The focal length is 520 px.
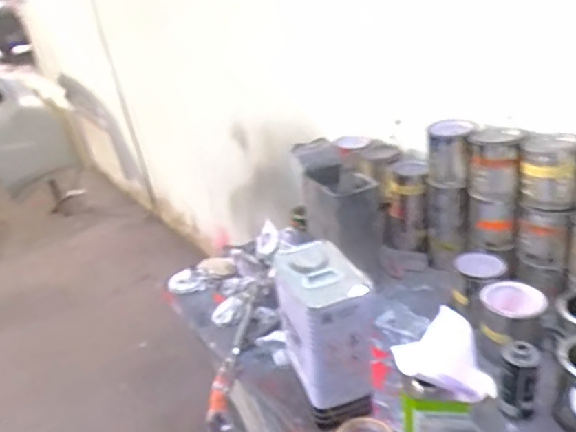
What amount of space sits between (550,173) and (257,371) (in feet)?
2.089

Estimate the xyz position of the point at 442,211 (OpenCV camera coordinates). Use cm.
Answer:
(34.2, -0.9, 114.0)

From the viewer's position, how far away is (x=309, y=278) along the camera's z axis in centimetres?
77.0

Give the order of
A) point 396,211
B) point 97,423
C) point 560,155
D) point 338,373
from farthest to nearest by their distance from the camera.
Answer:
point 97,423 → point 396,211 → point 560,155 → point 338,373

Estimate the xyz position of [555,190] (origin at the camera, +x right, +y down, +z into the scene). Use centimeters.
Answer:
(47.2, -4.4, 90.7)

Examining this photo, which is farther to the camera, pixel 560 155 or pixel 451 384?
pixel 560 155

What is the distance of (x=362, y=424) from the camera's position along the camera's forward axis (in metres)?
0.802

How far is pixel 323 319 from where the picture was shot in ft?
2.360

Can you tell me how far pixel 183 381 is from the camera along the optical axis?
1877mm

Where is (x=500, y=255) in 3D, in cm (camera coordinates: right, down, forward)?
(43.0, 8.0, 103.8)

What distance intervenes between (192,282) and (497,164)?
0.709 meters

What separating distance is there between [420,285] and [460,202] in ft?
0.653

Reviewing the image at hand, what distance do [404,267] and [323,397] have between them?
50.0 centimetres

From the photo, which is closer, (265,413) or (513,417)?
(513,417)

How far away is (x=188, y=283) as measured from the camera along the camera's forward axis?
3.988 ft

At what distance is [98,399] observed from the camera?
6.809 ft

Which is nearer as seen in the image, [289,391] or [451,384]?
[451,384]

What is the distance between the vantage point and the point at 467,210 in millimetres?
1090

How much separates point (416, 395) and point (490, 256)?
45.6 cm

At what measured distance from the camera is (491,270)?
990 mm

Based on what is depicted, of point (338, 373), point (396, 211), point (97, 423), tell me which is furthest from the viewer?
point (97, 423)

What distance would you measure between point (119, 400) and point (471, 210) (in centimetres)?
156.0

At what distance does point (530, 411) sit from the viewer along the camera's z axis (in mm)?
782
